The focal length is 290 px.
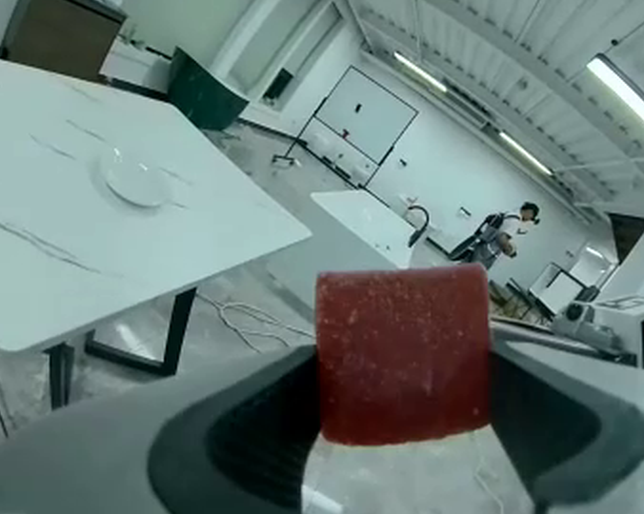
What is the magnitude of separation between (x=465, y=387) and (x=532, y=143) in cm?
517.1

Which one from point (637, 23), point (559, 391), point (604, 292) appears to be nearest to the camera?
point (559, 391)

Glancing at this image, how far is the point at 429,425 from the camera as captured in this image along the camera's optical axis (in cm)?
10.1

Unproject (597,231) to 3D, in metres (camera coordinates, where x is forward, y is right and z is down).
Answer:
(3.643, 4.835, -0.267)

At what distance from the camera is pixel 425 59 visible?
3756mm

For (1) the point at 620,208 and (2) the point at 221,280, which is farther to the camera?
(1) the point at 620,208

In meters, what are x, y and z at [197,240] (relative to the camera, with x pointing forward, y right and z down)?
(0.513, -0.221, -0.024)

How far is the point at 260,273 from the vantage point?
1894 mm

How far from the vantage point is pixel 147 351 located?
1081mm

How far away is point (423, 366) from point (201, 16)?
4.178 meters

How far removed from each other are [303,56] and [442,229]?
4.036 metres

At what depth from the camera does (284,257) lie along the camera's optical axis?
1908 millimetres

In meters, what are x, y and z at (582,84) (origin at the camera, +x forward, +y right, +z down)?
(1.798, 2.582, -1.712)

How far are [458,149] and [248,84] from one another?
3674 mm

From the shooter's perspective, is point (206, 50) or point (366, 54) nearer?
point (206, 50)

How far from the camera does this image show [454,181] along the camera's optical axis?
433.0 centimetres

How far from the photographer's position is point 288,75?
4644 millimetres

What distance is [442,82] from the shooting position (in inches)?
152.53

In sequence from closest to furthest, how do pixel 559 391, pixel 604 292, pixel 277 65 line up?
pixel 559 391 → pixel 604 292 → pixel 277 65

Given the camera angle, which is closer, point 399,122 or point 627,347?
point 627,347

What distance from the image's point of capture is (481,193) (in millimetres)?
4221

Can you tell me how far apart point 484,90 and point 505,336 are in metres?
4.911

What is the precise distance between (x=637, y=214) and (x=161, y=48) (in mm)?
6581
